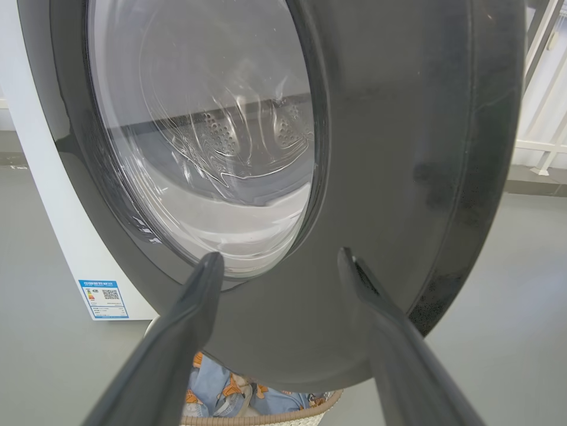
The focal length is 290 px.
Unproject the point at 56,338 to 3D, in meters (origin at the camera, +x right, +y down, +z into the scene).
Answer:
(-0.431, 0.239, 0.556)

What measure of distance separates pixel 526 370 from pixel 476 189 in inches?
28.41

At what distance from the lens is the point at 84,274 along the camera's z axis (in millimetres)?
509

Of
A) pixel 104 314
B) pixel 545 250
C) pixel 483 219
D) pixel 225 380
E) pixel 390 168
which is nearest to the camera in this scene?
pixel 483 219

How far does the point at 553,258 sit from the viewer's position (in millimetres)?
923

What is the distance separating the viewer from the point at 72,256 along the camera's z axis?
0.486m

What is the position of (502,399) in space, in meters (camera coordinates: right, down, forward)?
(0.411, 0.349, 0.526)

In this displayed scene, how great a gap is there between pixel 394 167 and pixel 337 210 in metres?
0.041

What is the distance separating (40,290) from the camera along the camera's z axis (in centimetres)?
64.7

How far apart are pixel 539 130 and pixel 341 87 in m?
1.736

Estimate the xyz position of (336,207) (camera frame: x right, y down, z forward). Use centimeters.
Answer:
(2.9, -0.3, 15.8)

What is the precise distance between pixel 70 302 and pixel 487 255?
44.90 inches

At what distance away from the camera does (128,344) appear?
1.835 ft

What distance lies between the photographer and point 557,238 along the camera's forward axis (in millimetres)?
1037

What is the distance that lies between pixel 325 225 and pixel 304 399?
0.377 meters

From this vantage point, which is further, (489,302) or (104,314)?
(489,302)

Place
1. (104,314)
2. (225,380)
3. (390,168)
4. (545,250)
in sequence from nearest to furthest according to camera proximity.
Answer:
(390,168), (225,380), (104,314), (545,250)

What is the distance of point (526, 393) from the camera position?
535mm

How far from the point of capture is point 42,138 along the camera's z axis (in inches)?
14.90

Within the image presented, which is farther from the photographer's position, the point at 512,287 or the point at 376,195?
the point at 512,287

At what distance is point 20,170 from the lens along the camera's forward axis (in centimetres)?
111.5

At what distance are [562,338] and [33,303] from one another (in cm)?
119.3

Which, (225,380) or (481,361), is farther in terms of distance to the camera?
(481,361)
